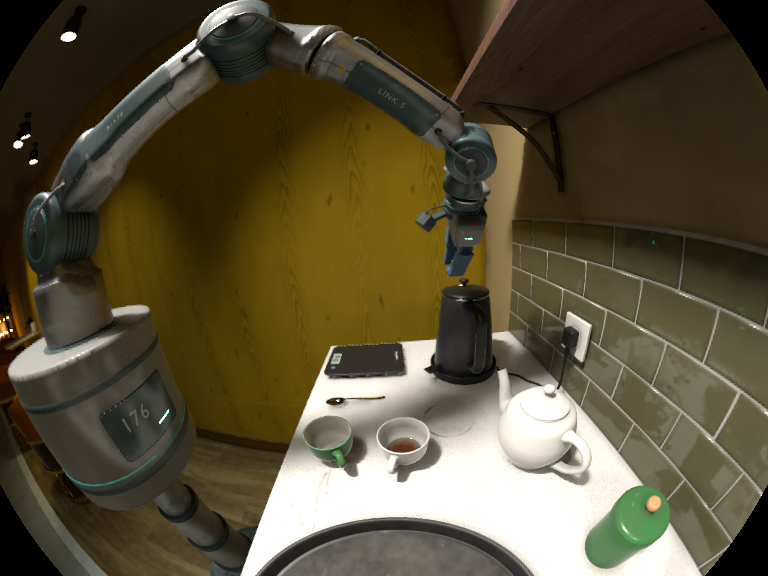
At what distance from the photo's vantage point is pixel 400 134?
2.954 feet

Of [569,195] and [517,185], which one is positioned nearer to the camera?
[569,195]

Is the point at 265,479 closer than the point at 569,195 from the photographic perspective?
No

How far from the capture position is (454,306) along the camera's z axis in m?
0.57

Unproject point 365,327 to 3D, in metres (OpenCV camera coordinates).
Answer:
(-0.079, 0.170, 1.106)

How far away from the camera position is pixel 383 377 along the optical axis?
0.66 meters

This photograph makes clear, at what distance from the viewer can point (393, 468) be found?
32.4 cm

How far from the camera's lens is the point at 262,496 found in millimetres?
993

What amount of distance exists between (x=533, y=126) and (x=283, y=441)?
1.87 m

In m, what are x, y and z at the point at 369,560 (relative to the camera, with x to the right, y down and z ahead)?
(-0.019, 0.351, 0.202)

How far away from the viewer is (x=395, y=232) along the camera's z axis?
100.2 centimetres

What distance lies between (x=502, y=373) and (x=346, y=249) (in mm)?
764

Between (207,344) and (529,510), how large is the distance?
148.4 cm

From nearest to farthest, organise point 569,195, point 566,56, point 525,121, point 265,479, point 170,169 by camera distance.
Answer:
point 566,56 → point 569,195 → point 525,121 → point 170,169 → point 265,479

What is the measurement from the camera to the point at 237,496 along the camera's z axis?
957 mm

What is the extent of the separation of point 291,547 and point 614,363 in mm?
587

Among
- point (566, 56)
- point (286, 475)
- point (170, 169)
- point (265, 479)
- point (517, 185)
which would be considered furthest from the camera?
point (265, 479)

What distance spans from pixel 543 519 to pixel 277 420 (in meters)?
1.41

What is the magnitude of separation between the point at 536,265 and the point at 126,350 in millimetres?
880

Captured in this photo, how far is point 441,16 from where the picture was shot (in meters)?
0.72

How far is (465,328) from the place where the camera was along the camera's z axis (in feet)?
1.86

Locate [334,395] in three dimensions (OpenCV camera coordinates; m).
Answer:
(-0.121, 0.262, 0.590)
